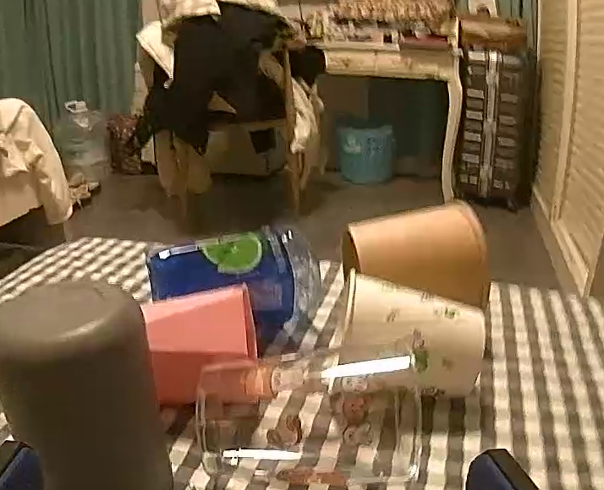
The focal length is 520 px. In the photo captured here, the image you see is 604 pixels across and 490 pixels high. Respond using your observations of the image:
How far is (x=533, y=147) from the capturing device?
2.25 m

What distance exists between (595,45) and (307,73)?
1.06 metres

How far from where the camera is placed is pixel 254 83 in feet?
5.20

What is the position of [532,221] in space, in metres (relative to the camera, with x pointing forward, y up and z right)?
(2.115, 0.119, 1.002)

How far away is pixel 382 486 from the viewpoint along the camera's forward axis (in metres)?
0.23

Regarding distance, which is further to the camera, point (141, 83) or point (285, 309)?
point (141, 83)

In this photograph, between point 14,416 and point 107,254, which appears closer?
point 14,416

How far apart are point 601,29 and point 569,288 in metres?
0.80

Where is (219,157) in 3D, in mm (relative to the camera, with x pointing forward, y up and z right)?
(2513, 432, -398)

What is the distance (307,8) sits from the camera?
2.54m

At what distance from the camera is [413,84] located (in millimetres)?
2445

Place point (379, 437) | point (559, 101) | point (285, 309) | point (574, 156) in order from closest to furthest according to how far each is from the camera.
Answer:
point (379, 437) < point (285, 309) < point (574, 156) < point (559, 101)

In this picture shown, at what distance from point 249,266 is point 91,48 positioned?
3.36 meters

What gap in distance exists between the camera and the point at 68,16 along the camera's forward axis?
10.040 feet

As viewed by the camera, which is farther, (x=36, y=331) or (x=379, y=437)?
(x=379, y=437)

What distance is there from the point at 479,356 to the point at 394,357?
81mm

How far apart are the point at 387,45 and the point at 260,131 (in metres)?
0.72

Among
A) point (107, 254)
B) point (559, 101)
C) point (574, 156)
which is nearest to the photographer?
point (107, 254)

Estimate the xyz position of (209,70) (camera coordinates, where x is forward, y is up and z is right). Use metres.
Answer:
(1.566, 0.556, -0.282)

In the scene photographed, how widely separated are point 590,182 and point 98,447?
1.60 metres

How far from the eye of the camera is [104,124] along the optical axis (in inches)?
105.93

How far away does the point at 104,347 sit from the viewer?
0.17 meters

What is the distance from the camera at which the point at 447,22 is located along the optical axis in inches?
89.14
